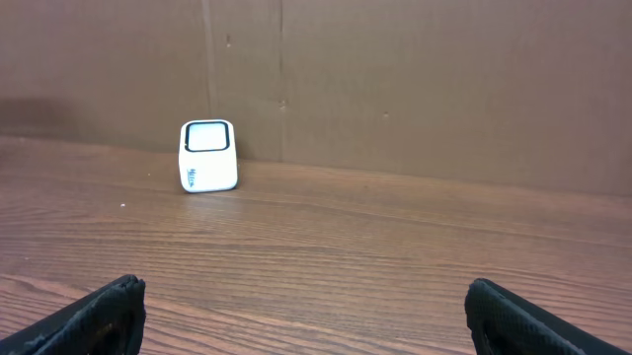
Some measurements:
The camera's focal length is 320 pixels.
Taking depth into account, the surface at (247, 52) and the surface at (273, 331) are 0.47 m apart.
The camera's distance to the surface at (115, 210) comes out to 0.47 m.
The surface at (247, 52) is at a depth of 0.58 m.
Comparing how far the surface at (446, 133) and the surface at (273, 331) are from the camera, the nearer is the surface at (273, 331).
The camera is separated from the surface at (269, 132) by 0.64 m.
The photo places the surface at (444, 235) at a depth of 0.44 m.
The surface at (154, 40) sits 0.60 m from the camera.
